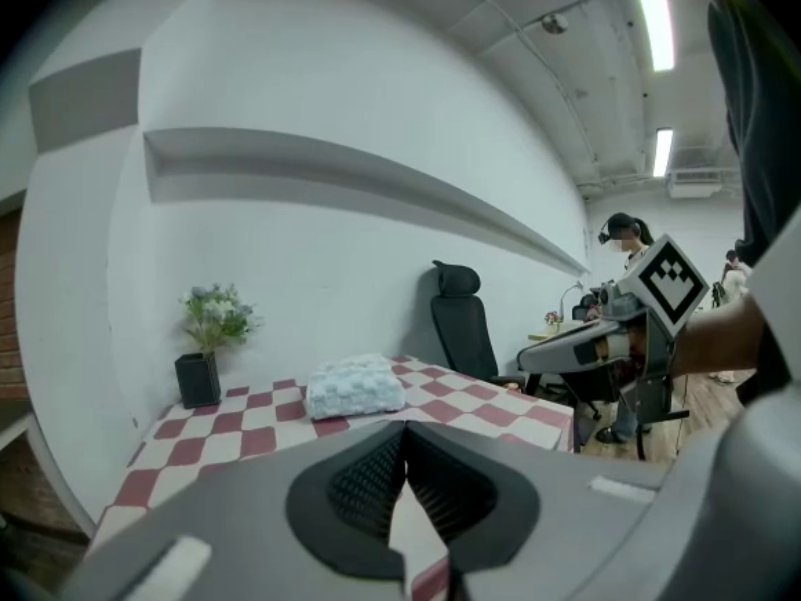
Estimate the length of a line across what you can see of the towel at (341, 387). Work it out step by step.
Physical size ≈ 18.6 cm
Edges: (306, 392), (399, 380)
Size in the image = √((399 - 306)² + (392 - 380)²) = 94 px
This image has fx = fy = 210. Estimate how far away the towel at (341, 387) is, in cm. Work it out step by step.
Depth = focal length × physical size / size in the image = 210 × 18.6 / 94 = 41.6 cm
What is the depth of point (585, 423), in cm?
116.8
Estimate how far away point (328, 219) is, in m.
0.69
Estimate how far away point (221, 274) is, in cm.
50.6
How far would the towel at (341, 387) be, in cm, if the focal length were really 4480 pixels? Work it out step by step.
Depth = focal length × physical size / size in the image = 4480 × 18.6 / 94 = 886.5 cm
